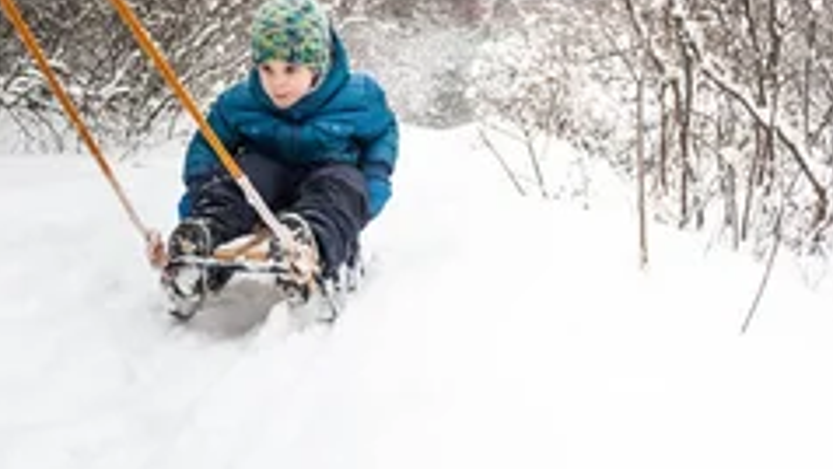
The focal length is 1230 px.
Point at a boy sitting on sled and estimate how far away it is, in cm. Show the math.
Position in the image: (288, 152)
Opposite edges: (190, 309), (337, 33)
Apparent size = sqrt((337 - 190)^2 + (309 - 33)^2) = 313 px
Actual size: about 61.1 cm
Distance = focal length * actual size / apparent size = 1230 * 61.1 / 313 = 240.1 cm
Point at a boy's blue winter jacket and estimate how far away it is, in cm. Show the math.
Position in the image: (306, 127)
Opposite edges: (194, 138), (397, 124)
Apparent size = sqrt((397 - 194)^2 + (138 - 124)^2) = 203 px
Actual size: about 40.2 cm
Distance = focal length * actual size / apparent size = 1230 * 40.2 / 203 = 243.6 cm
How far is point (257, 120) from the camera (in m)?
2.479
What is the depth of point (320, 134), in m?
2.420
